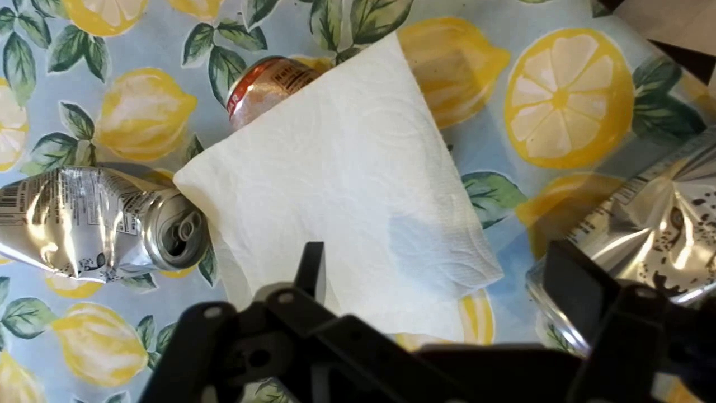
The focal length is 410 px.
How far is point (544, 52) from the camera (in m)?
0.246
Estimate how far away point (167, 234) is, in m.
0.272
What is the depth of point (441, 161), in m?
0.191
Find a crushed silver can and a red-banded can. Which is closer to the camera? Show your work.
Crushed silver can: at (98, 225), depth: about 29.1 cm
Red-banded can: at (277, 76), depth: about 23.2 cm
Depths: 23.2 < 29.1
Closer to the camera: red-banded can
